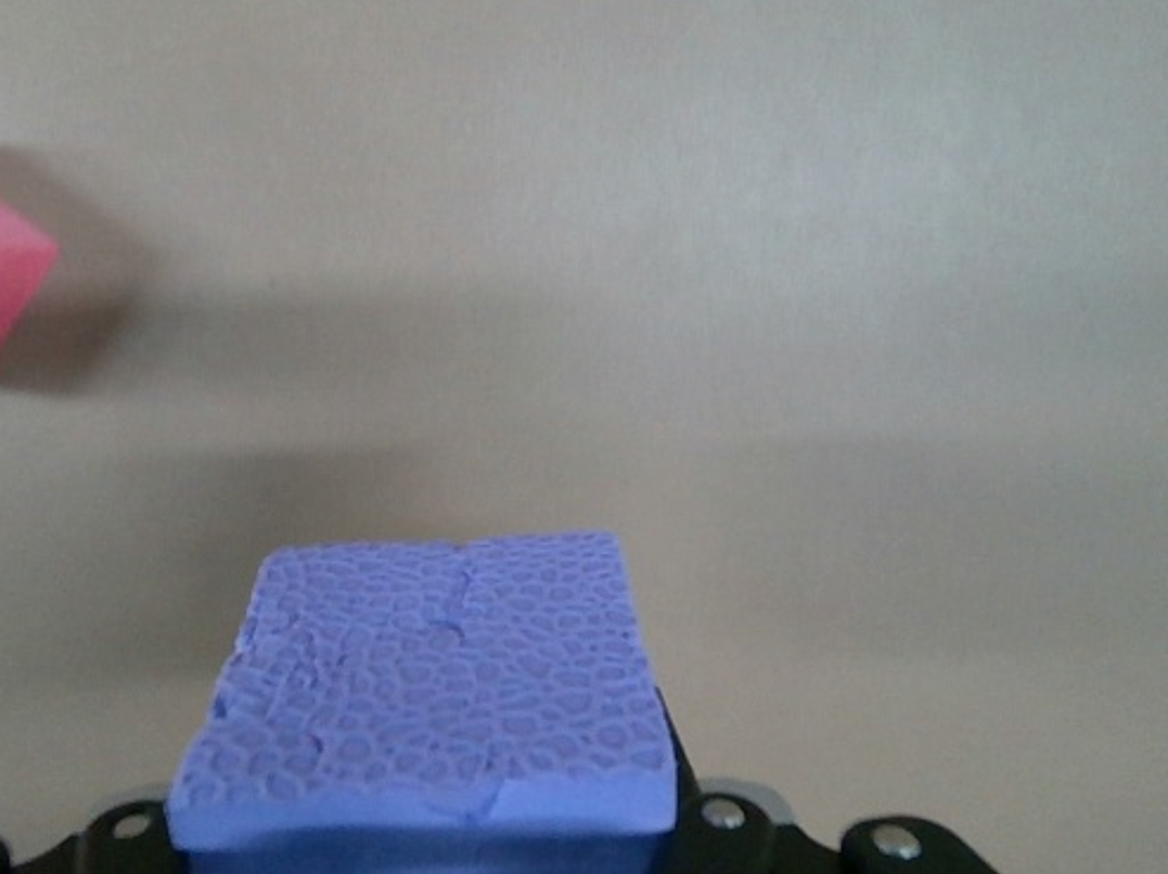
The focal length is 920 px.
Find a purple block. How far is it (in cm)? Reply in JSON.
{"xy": [434, 725], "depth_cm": 12.7}
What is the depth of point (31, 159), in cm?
29.8
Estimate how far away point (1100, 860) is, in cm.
34.0
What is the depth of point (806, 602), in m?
0.324
